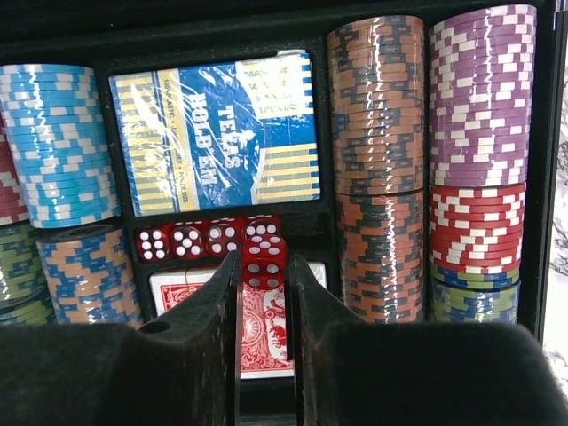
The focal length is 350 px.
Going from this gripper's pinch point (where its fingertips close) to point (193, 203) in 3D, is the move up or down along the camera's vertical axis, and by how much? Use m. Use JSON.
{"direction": "up", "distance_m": 0.025}

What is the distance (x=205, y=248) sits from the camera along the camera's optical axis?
17.2 cm

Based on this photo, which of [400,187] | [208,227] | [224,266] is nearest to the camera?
[224,266]

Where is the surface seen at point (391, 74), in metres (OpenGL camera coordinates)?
(0.040, 0.054, -0.133)

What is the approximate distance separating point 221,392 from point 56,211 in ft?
0.385

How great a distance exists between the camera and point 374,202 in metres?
0.145

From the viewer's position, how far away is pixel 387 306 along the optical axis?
155 mm

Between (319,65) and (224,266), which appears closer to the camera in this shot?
(224,266)

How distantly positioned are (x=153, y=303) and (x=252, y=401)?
0.077 metres

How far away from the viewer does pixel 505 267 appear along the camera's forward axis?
0.491 ft

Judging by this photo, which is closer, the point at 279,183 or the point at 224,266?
the point at 224,266

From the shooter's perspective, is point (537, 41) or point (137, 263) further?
point (137, 263)

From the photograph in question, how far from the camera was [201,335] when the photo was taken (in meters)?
0.066

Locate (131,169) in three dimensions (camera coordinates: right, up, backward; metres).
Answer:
(-0.073, 0.021, -0.163)

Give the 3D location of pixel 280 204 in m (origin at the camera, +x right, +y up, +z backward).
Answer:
(-0.003, 0.005, -0.168)

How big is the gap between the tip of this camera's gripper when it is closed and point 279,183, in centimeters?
3.7

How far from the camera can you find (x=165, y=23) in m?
0.139

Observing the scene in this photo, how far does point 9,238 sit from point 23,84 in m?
0.071

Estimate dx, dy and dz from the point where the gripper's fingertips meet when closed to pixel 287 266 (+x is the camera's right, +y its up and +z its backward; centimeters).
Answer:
(0.6, -0.6, -2.2)

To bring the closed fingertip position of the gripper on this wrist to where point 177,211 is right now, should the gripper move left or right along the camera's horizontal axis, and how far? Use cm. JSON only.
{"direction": "left", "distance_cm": 4.7}

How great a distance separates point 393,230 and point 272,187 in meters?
0.057

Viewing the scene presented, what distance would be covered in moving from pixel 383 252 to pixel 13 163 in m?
0.173

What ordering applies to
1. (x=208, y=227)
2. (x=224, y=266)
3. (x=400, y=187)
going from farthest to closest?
1. (x=208, y=227)
2. (x=400, y=187)
3. (x=224, y=266)

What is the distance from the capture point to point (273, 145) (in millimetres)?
158

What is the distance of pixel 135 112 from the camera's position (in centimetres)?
15.7

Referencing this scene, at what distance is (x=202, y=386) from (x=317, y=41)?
13.8 centimetres

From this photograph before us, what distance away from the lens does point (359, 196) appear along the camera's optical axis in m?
0.148
